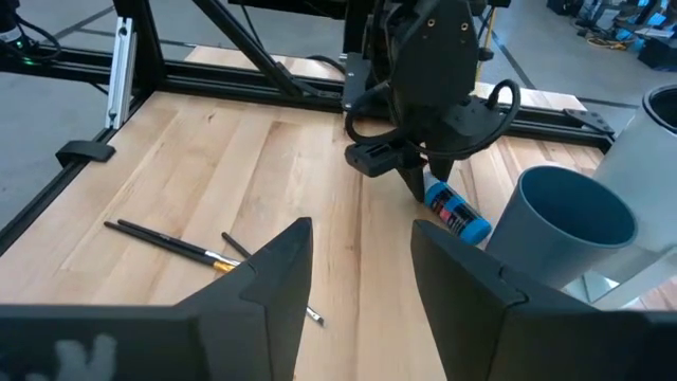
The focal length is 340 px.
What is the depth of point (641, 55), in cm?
332.3
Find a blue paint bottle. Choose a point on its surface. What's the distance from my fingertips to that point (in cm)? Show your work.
Where the fingertips would meet: pixel (368, 250), depth ≈ 10.9 cm
Blue paint bottle: pixel (469, 227), depth ≈ 35.3 cm
Ahead = object depth - fingertip depth = 35.3 - 10.9 = 24.4 cm
Right of the fingertips ≈ 12.7 cm
Down from the fingertips ≈ 1.7 cm
Total distance = √(ahead² + right² + down²) = √(24.4² + 12.7² + 1.7²) = 27.6 cm
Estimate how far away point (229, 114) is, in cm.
51.2
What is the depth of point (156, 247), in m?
0.338
